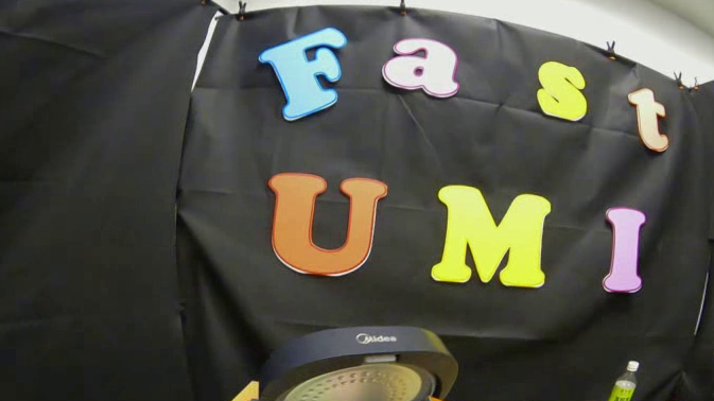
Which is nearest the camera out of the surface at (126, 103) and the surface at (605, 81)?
The surface at (126, 103), by the look of it.
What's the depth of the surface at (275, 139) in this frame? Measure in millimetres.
967 mm, roughly.
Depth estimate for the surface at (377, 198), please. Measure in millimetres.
Looks like 923 mm.
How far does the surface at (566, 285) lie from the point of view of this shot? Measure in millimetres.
It's roughly 792 mm from the lens.
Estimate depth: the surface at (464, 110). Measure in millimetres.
Its depth is about 934 mm.
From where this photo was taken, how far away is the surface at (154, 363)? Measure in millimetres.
About 714 mm.
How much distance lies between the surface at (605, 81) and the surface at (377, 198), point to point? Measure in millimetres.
That's roughly 916 mm.
